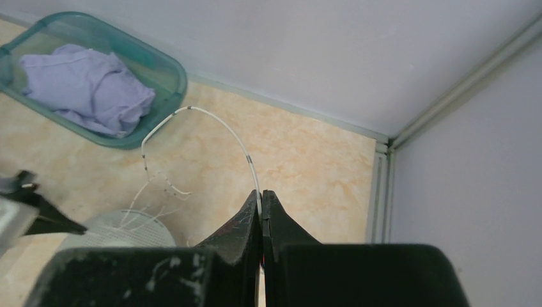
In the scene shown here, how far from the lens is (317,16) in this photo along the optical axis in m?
0.508

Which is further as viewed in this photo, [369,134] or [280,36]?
[369,134]

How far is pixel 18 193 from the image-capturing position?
0.266m

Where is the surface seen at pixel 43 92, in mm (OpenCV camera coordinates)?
(-457, -126, 547)

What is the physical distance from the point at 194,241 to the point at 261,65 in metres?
0.416

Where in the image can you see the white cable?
(220,121)

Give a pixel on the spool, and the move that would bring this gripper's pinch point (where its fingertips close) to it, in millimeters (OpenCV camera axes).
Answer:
(121, 233), offset (-253, 114, 323)

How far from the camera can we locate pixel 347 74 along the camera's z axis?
609mm

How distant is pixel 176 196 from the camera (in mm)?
578

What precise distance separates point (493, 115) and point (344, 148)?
305mm

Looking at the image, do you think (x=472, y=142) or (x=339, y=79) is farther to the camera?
(x=339, y=79)

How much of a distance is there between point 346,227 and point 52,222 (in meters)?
0.522

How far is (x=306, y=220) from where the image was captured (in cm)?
60.4

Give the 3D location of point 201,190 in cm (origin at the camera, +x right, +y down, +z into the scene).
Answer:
(-15.1, 7.5, 59.3)

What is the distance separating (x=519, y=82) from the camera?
431 millimetres

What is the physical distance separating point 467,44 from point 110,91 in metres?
0.687

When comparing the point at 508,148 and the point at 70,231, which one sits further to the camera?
the point at 508,148

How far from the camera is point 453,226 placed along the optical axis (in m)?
0.477

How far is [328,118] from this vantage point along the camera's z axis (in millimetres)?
732
